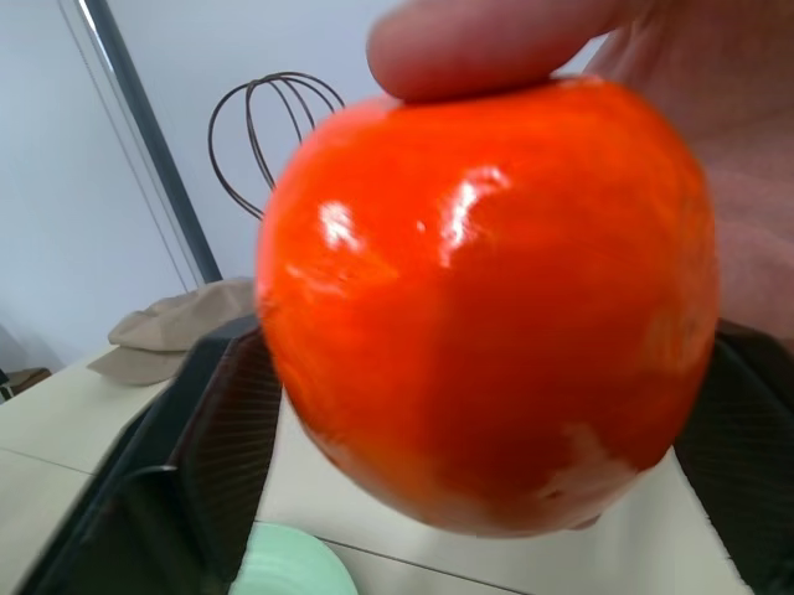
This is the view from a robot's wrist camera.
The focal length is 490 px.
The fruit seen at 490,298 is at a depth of 5.3 cm.
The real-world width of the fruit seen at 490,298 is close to 6.1 cm.
